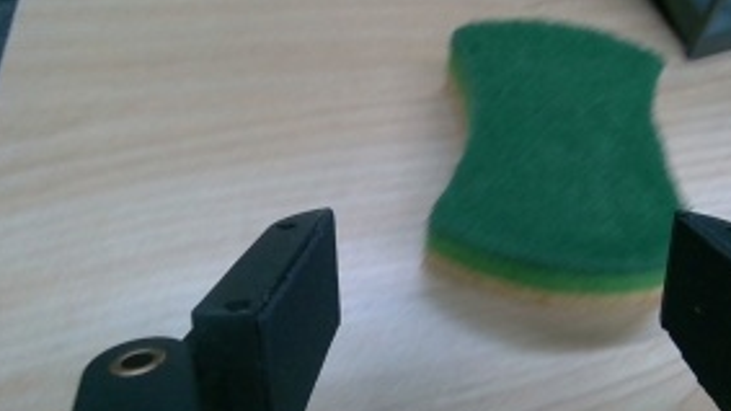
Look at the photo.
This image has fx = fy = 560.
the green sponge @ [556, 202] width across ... 0.06 m.
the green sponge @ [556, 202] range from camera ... 0.16 m.
